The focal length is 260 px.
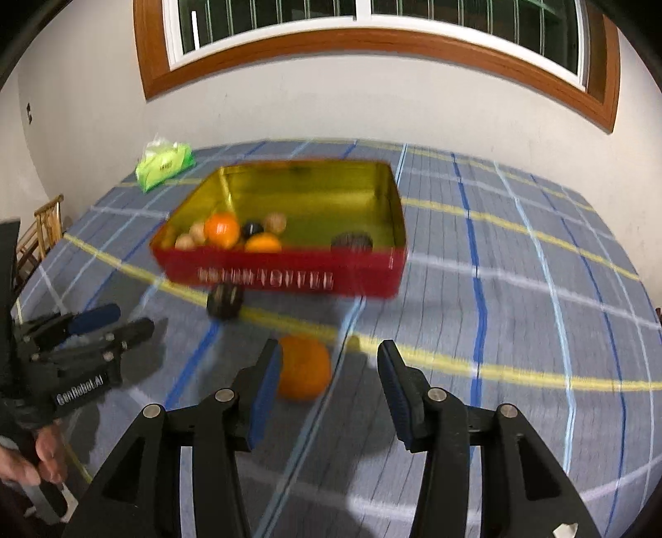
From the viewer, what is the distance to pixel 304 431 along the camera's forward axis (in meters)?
0.14

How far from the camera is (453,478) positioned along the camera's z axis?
39 mm

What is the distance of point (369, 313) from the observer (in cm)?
20.0

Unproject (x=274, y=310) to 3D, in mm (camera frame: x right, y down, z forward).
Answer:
(-46, 24, 206)

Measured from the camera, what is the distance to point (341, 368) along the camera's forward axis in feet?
0.56

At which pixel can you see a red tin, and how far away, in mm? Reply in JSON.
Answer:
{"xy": [289, 277], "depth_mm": 198}

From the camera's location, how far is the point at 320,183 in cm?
32.2

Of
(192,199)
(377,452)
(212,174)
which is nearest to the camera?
(377,452)

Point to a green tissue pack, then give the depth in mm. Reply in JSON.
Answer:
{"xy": [165, 164], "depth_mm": 414}

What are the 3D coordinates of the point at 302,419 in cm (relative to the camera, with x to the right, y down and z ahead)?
(-1.8, 8.9, 14.7)

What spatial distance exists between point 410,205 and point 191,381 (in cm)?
30.6

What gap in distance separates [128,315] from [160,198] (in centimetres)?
27.8

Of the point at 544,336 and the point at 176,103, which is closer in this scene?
the point at 544,336

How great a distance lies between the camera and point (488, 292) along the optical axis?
8.15 inches

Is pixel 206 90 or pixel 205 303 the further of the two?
pixel 206 90

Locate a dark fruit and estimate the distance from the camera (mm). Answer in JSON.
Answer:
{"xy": [224, 299], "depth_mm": 189}

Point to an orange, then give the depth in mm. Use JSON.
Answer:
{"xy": [303, 368], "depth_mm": 143}

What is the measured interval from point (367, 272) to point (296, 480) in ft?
0.50

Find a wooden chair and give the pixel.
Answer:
(41, 231)

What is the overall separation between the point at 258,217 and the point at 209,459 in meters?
0.29

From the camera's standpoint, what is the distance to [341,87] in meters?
0.51

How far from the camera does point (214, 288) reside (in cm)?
19.7
